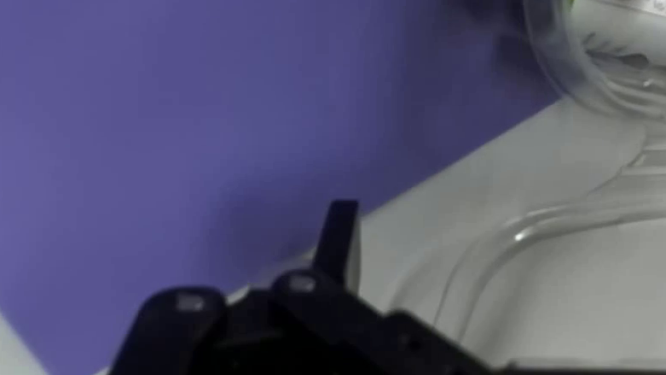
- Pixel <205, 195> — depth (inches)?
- 6.6 in
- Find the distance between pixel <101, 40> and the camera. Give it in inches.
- 5.8 in
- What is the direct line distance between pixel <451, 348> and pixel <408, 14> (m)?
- 0.111 m
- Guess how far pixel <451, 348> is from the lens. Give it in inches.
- 3.6 in
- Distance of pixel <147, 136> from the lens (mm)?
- 157 mm
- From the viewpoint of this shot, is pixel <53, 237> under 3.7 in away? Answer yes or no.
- No
